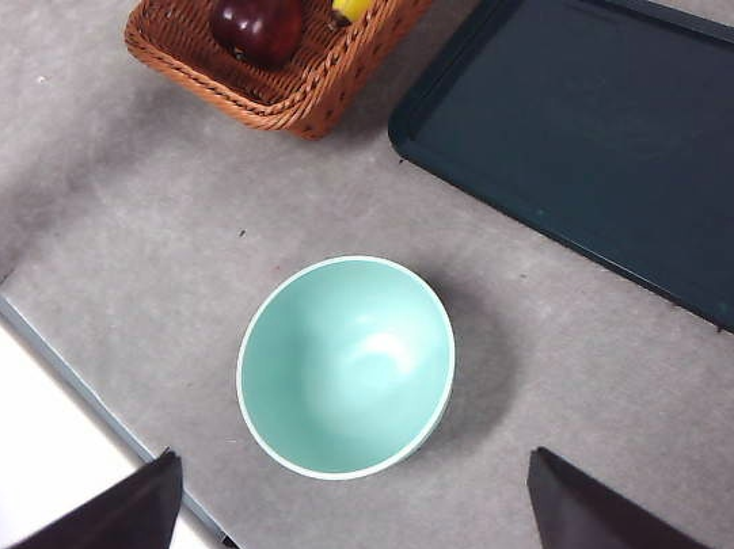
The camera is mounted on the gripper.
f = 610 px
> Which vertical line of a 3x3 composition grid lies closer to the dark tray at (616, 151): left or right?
Right
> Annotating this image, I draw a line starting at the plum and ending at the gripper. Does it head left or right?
Right
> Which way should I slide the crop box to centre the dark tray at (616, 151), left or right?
Right
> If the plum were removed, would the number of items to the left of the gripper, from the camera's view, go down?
Yes
